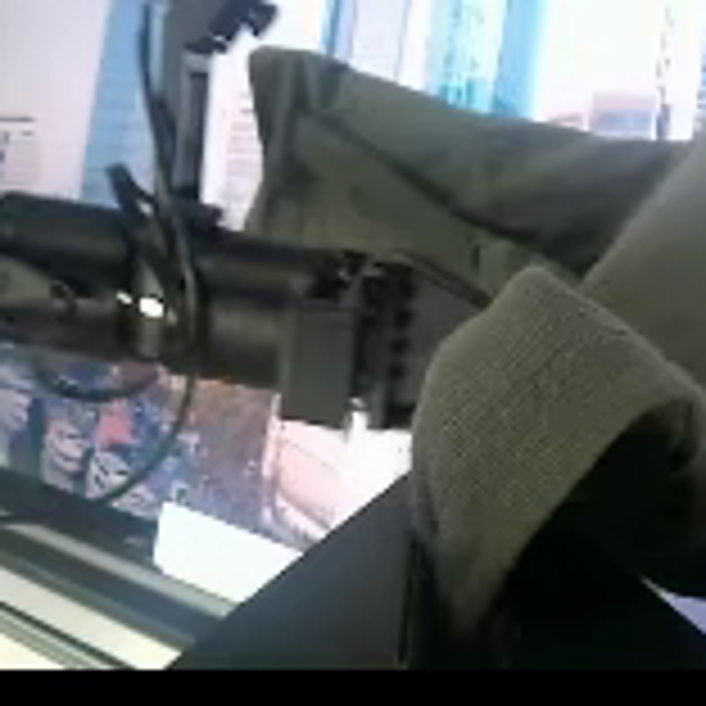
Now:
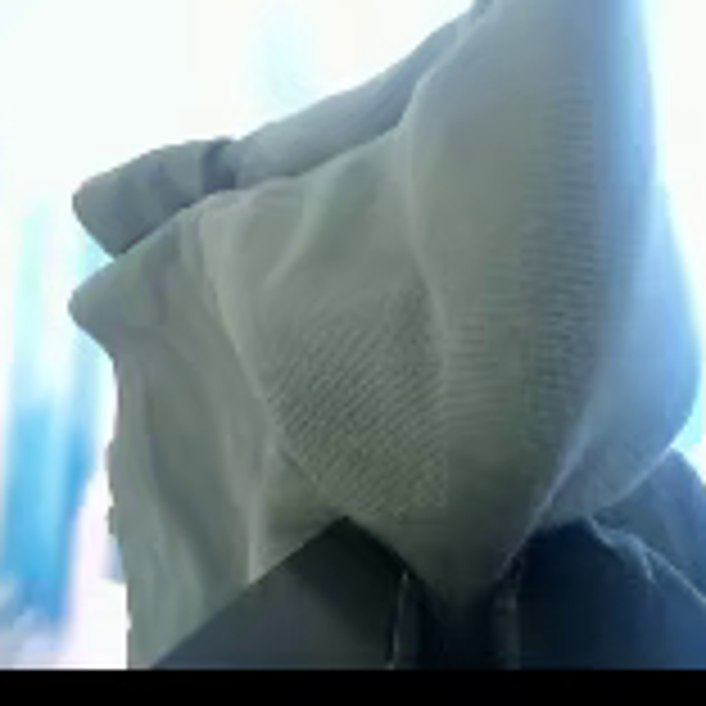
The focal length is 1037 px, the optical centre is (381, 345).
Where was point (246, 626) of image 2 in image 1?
on the gripper
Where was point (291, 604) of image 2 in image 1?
on the gripper
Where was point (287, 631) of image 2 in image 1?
on the gripper
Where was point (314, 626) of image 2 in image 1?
on the gripper
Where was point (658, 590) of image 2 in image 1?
on the gripper
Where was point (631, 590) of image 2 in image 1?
on the gripper
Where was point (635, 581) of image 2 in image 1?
on the gripper
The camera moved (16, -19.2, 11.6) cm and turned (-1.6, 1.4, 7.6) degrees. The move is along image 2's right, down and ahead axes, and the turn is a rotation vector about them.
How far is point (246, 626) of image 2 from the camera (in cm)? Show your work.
In image 1: it moves with the camera, so can't triangulate
Estimated depth ≈ 10.5 cm
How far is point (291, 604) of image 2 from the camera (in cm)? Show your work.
In image 1: it moves with the camera, so can't triangulate
Estimated depth ≈ 11.1 cm
